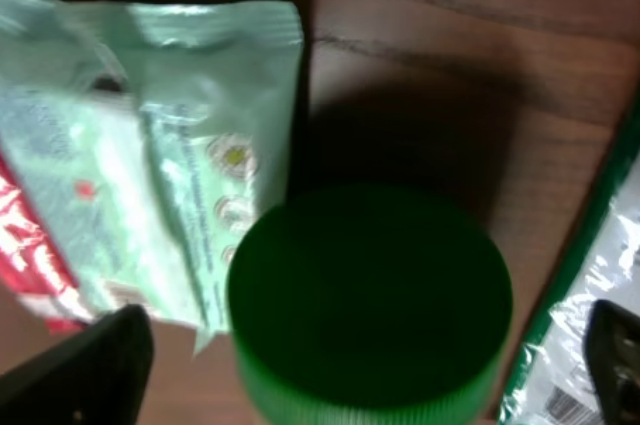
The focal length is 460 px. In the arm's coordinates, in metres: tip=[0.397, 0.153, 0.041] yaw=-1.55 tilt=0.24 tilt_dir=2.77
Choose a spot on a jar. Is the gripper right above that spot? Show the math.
Jar: pixel (370, 287)
Spot straight below the gripper: (359, 342)
Offset right in the picture ≈ 0.001 m
Offset up in the picture ≈ 0.004 m
Picture right, in the arm's axes = (cos(yaw), sin(yaw)) = (cos(-1.55), sin(-1.55)) = (0.021, -1.000)
Picture up, in the arm's axes = (-sin(yaw), cos(yaw)) = (1.000, 0.021)
Move = offset right · picture right + offset up · picture up = 0.001 · (0.021, -1.000) + 0.004 · (1.000, 0.021) = (0.004, -0.001) m
New position = tip + move = (0.397, 0.153) + (0.004, -0.001) = (0.401, 0.152) m
Length of the move = √(0.004² + (-0.001)²) = 0.004 m
Lined up (within 0.02 m)? 0.004 < 0.02, so yes
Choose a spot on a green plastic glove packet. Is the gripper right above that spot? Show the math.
Green plastic glove packet: pixel (131, 94)
Spot straight below the gripper: (359, 342)
Offset right in the picture ≈ -0.052 m
Offset up in the picture ≈ 0.039 m
Picture right, in the arm's axes = (cos(yaw), sin(yaw)) = (cos(-1.55), sin(-1.55)) = (0.021, -1.000)
Picture up, in the arm's axes = (-sin(yaw), cos(yaw)) = (1.000, 0.021)
Move = offset right · picture right + offset up · picture up = -0.052 · (0.021, -1.000) + 0.039 · (1.000, 0.021) = (0.038, 0.053) m
New position = tip + move = (0.397, 0.153) + (0.038, 0.053) = (0.435, 0.206) m
Length of the move = √(0.038² + 0.053²) = 0.065 m
Lined up (within 0.02 m)? 0.065 ≥ 0.02, so no
